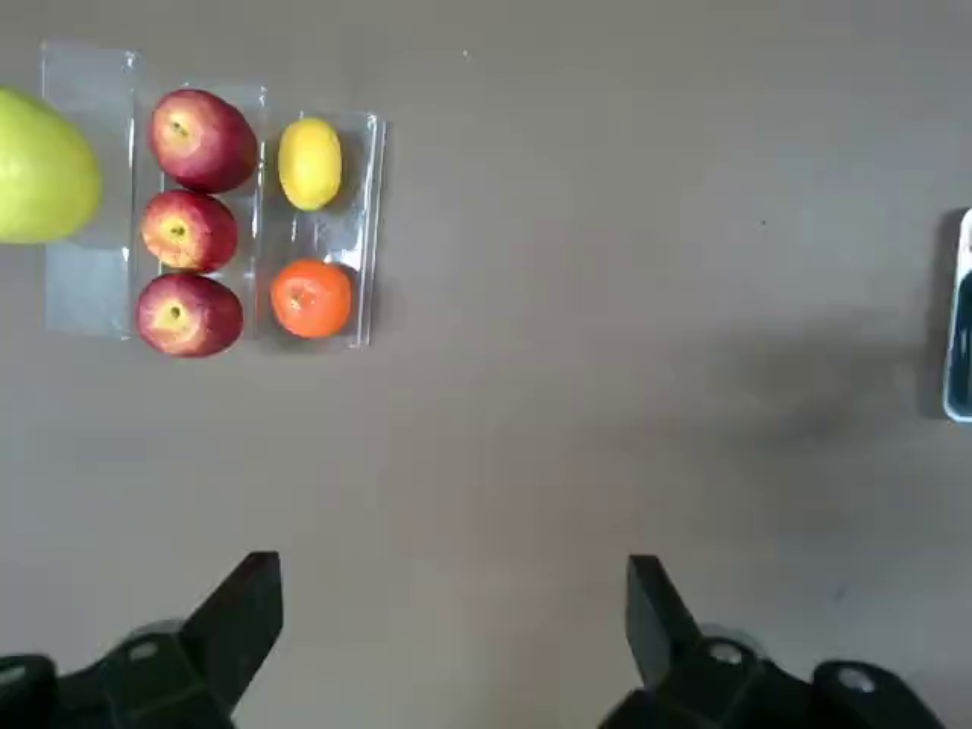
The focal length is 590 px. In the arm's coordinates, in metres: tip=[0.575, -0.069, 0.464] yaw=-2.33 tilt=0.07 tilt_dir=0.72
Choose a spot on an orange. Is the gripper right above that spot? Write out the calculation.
Orange: pixel (312, 289)
Going straight down, the gripper lands at: (521, 367)
Offset right in the picture ≈ -0.192 m
Offset up in the picture ≈ 0.081 m
Picture right, in the arm's axes = (cos(yaw), sin(yaw)) = (cos(-2.33), sin(-2.33)) = (-0.688, -0.725)
Picture up, in the arm's axes = (-sin(yaw), cos(yaw)) = (0.725, -0.688)
Move = offset right · picture right + offset up · picture up = -0.192 · (-0.688, -0.725) + 0.081 · (0.725, -0.688) = (0.191, 0.083) m
Target = tip + move = (0.575, -0.069) + (0.191, 0.083) = (0.766, 0.014) m
Length of the move = √(0.191² + 0.083²) = 0.208 m
Lined up (within 0.02 m)? 0.208 ≥ 0.02, so no
